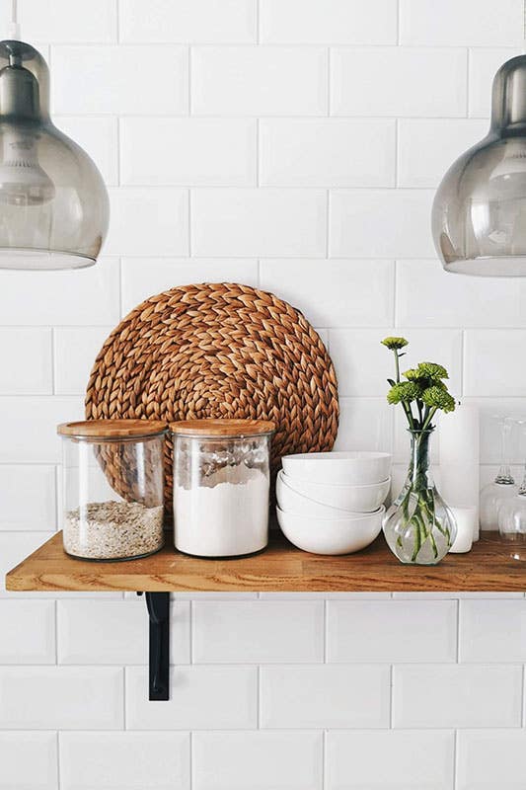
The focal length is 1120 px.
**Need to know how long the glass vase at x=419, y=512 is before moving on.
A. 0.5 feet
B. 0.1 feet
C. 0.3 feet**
A.

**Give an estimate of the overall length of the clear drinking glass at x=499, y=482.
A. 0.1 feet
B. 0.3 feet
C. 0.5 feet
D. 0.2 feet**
C.

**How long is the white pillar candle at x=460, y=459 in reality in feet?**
0.6 feet

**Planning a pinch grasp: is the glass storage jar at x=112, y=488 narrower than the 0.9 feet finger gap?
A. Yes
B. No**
A.

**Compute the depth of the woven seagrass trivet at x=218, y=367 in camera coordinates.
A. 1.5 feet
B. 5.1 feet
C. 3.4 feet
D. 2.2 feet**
B.

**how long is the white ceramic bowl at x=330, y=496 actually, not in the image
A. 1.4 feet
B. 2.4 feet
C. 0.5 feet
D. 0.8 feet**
C.

